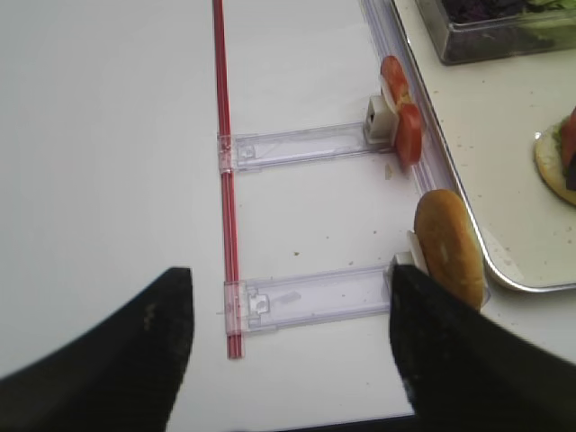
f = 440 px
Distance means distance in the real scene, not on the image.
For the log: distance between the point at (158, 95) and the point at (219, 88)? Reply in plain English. The actual distance between the point at (158, 95) and the point at (219, 88) is close to 6.0 cm.
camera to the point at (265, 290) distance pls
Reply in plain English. The camera sees the point at (265, 290) at a depth of 33.3 cm.
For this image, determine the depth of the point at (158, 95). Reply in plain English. The depth of the point at (158, 95) is 43.7 cm.
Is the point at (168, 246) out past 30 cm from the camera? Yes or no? yes
